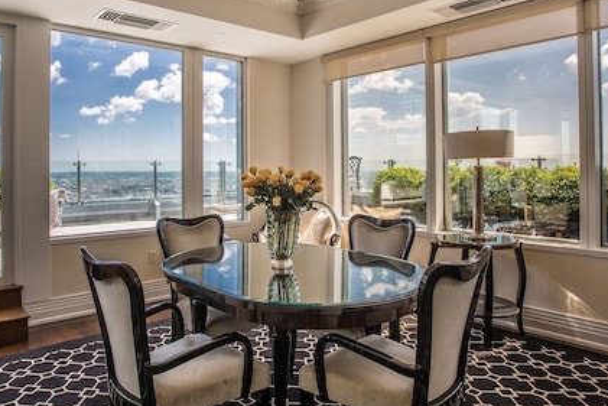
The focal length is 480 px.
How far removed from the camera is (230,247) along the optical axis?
323 cm

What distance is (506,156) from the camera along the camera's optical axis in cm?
339

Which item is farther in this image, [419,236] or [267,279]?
[419,236]

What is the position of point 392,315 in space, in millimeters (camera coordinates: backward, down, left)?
(-1996, 453, -357)

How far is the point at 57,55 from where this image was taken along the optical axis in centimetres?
408

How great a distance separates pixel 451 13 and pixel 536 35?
0.67m

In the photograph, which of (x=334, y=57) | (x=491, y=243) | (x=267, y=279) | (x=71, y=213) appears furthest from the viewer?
(x=334, y=57)

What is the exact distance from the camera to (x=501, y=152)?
3.36 m

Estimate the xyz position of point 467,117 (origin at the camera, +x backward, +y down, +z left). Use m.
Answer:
(-4.15, -0.75, -1.42)

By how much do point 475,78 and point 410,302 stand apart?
8.94ft

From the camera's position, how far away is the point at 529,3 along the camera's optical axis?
352 centimetres

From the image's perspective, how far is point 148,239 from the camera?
4.59m

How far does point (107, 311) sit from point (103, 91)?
10.1ft

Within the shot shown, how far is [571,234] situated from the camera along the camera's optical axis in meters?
3.62

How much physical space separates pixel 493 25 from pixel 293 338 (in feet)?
9.45

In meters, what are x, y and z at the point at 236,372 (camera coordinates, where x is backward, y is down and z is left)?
(-2.06, 0.70, 0.29)

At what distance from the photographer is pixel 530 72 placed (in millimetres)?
3755

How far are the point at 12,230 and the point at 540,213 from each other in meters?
4.22

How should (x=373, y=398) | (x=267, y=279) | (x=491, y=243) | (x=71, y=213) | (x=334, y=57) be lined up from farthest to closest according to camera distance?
(x=334, y=57) > (x=71, y=213) > (x=491, y=243) > (x=267, y=279) > (x=373, y=398)

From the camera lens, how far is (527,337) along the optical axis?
365cm

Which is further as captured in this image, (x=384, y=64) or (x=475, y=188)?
(x=384, y=64)

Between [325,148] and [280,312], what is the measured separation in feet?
11.6

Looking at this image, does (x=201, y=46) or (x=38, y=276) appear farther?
(x=201, y=46)
